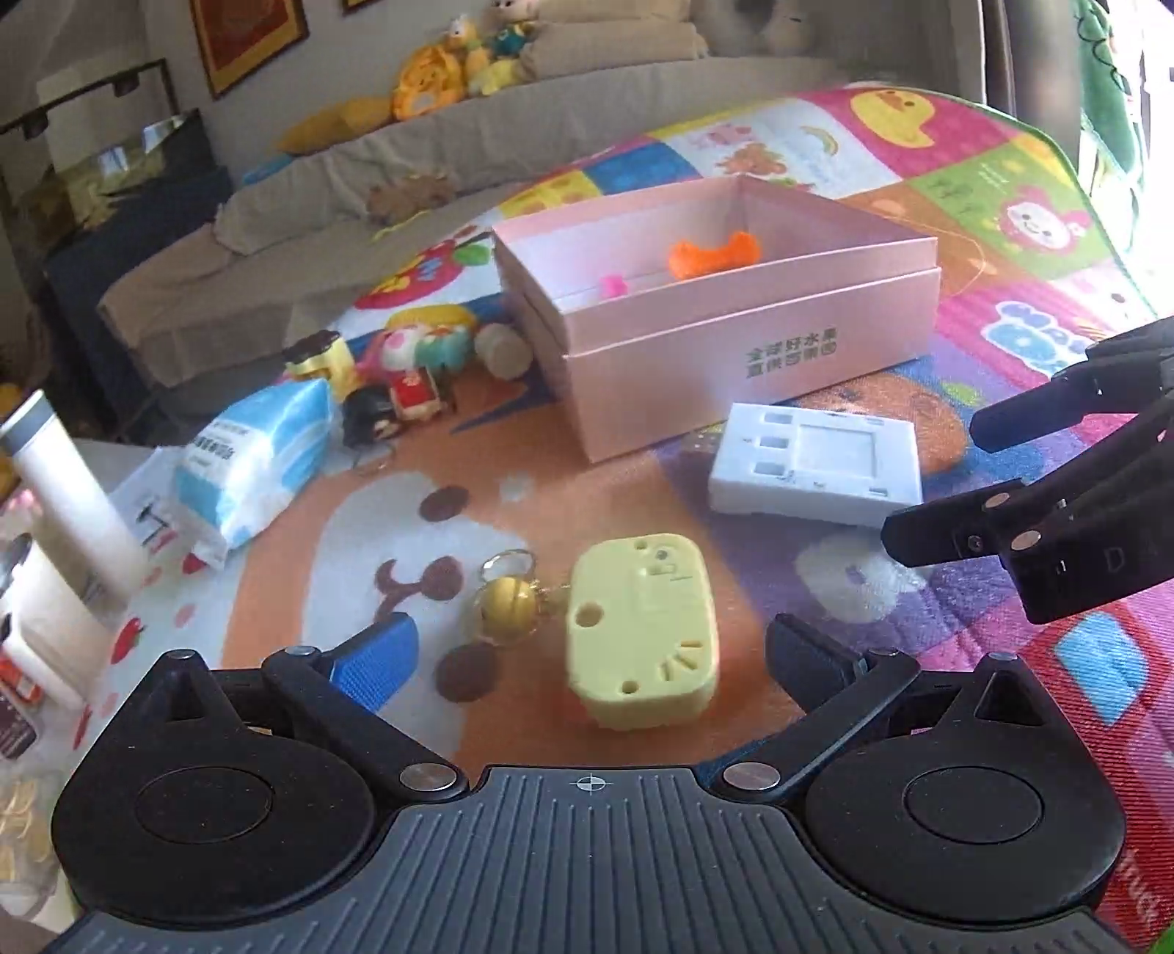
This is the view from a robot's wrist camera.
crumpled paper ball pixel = Not visible
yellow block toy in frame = True
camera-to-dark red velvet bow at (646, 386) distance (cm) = Not in frame
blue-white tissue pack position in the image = (254, 459)
